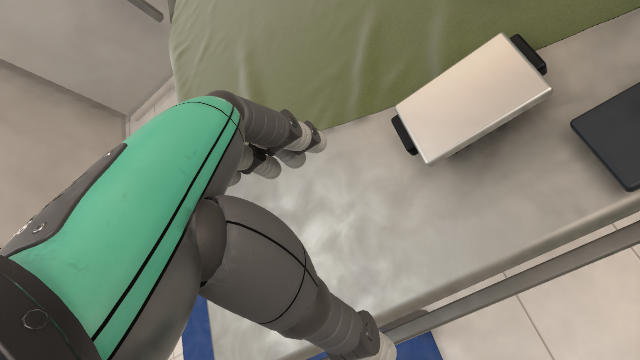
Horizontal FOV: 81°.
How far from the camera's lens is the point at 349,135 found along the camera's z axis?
0.584 m

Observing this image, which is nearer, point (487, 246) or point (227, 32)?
point (487, 246)

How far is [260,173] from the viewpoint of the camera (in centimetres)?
22.6

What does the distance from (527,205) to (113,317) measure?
433 millimetres

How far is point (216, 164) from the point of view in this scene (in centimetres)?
10.8

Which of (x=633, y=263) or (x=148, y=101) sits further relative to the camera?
(x=148, y=101)

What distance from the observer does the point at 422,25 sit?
566mm

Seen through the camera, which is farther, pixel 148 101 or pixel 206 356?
pixel 148 101

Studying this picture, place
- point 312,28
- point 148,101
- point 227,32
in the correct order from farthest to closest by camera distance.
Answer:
point 148,101 → point 227,32 → point 312,28

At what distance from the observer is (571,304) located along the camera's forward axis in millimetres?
993

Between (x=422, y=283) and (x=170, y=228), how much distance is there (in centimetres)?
41.5

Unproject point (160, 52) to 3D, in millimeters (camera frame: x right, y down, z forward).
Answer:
(-1005, -803, 2387)

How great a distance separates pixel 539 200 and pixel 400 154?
0.179 metres

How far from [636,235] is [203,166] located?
0.459 m

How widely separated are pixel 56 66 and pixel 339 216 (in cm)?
246.3

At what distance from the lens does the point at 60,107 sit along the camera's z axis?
2472 millimetres

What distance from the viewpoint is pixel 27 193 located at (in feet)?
6.599

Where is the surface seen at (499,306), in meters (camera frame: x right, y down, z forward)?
(0.515, 0.363, 1.086)

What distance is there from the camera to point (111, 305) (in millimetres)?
69

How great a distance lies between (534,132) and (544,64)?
2.93 inches

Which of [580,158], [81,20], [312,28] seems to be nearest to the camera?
[580,158]

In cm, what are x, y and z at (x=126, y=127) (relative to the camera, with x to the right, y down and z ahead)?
(-144.9, -39.3, 283.7)

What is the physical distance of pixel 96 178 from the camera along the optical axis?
9.2cm
